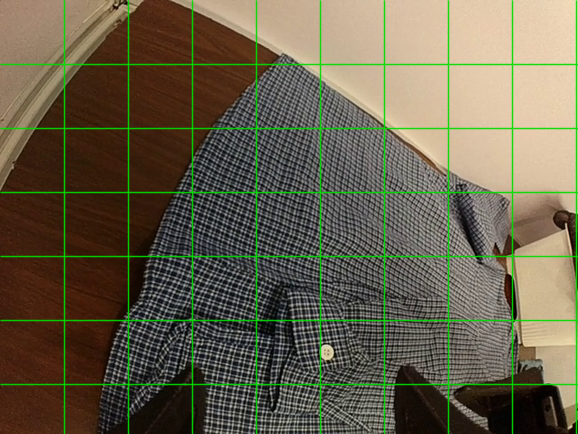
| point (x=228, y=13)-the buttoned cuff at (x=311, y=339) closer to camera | the buttoned cuff at (x=311, y=339) |
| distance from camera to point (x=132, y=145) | 22.0 centimetres |
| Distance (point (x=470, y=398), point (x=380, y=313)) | 14.3 centimetres |
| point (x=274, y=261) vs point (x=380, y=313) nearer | point (x=274, y=261) |
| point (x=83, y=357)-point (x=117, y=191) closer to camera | point (x=83, y=357) |
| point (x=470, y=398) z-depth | 17.6 centimetres |
